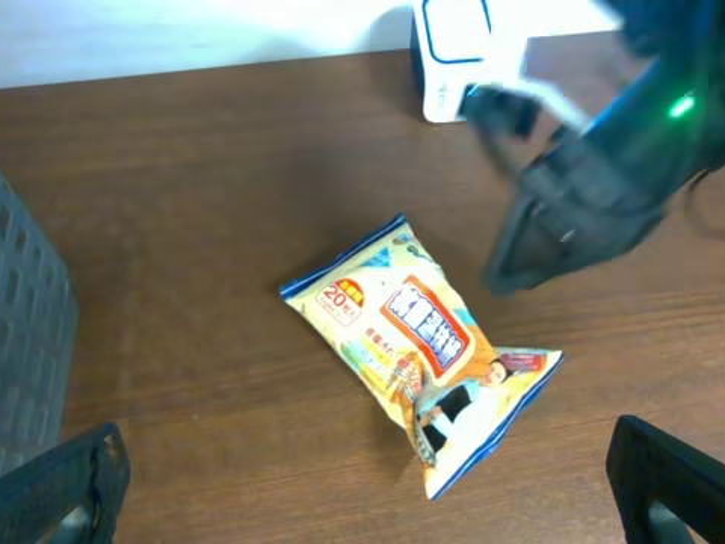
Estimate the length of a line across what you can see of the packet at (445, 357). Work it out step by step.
Actual size: about 19.3 cm
Endpoints: (361, 242), (502, 435)
Size in pixels = sqrt((502 - 361)^2 + (435 - 242)^2) = 239 px
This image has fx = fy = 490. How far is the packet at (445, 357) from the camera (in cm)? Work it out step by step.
Distance from the camera = focal length * actual size / size in pixels = 490 * 19.3 / 239 = 39.6 cm
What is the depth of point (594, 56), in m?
0.638
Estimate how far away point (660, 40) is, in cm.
24.8
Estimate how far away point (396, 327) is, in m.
0.394
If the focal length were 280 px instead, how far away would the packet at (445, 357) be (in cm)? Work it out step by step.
Distance from the camera = focal length * actual size / size in pixels = 280 * 19.3 / 239 = 22.6 cm
